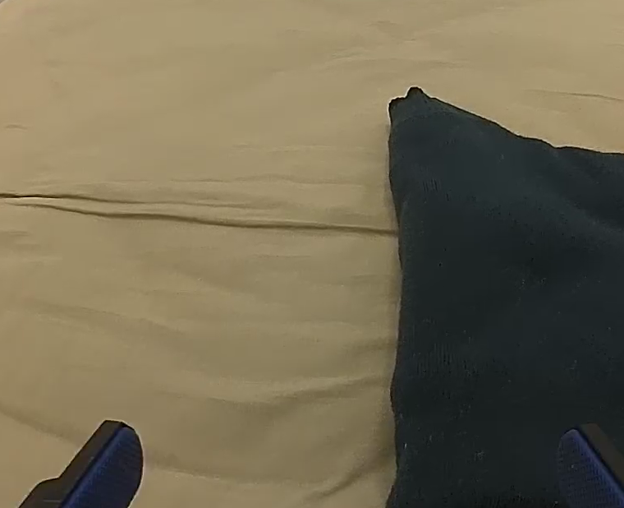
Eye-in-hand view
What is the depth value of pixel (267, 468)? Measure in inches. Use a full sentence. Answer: The distance between the camera and pixel (267, 468) comes out to 9.4 inches.
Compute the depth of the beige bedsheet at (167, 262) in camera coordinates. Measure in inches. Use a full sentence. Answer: From the lens, the beige bedsheet at (167, 262) is about 13.4 inches away.
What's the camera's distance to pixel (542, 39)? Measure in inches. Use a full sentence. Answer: From the viewpoint of this photo, pixel (542, 39) is 23.4 inches away.
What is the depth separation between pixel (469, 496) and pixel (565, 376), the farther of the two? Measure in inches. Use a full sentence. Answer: The front-to-back separation from pixel (469, 496) back to pixel (565, 376) is 1.5 inches.
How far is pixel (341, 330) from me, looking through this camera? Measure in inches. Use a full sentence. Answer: Pixel (341, 330) is at a depth of 11.5 inches.
